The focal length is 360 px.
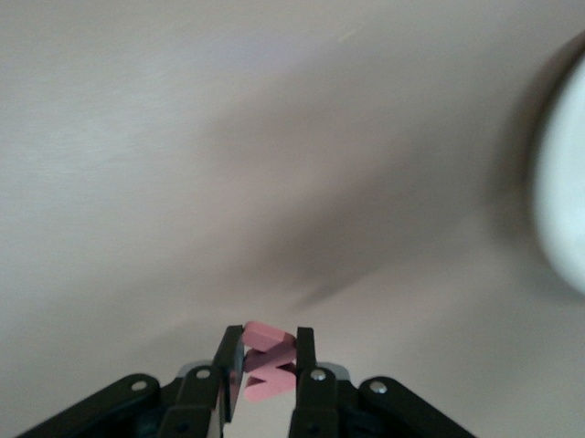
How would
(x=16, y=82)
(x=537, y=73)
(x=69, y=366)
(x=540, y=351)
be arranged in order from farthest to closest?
1. (x=540, y=351)
2. (x=69, y=366)
3. (x=537, y=73)
4. (x=16, y=82)

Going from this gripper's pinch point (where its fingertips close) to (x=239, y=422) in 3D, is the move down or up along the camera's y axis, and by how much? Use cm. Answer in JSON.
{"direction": "down", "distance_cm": 9.0}

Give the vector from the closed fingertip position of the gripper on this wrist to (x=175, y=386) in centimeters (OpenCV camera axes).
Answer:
(-3.0, -0.3, -4.4)

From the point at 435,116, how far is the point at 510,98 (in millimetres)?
47

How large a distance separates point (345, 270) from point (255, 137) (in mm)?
103

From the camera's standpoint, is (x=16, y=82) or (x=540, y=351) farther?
(x=540, y=351)

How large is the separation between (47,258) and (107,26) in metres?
0.14

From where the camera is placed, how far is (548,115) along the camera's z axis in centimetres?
19.5

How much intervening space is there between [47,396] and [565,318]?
37.4cm

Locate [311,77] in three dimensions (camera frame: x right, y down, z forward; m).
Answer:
(0.009, -0.080, 0.196)

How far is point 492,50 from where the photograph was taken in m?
0.20

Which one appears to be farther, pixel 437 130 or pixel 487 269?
pixel 487 269

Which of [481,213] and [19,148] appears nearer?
[19,148]

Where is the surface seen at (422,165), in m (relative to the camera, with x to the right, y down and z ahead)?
(0.079, -0.034, 0.218)

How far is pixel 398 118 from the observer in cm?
20.8

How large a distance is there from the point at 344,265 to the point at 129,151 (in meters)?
0.15

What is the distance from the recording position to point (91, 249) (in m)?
0.21

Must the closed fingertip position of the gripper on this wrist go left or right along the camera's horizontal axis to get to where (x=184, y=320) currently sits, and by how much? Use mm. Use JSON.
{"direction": "left", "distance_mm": 61}

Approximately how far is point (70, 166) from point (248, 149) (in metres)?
0.10

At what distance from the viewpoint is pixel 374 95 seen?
0.20m

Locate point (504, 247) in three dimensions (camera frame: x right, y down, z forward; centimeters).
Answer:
(14.3, 1.9, 24.1)

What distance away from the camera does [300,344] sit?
14.0cm

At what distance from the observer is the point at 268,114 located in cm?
19.9

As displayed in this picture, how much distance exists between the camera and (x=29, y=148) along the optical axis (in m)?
0.19

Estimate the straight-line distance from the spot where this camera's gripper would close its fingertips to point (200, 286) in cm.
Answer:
8.0

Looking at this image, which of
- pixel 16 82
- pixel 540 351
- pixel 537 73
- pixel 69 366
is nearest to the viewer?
pixel 16 82

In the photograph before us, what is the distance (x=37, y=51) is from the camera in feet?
0.58
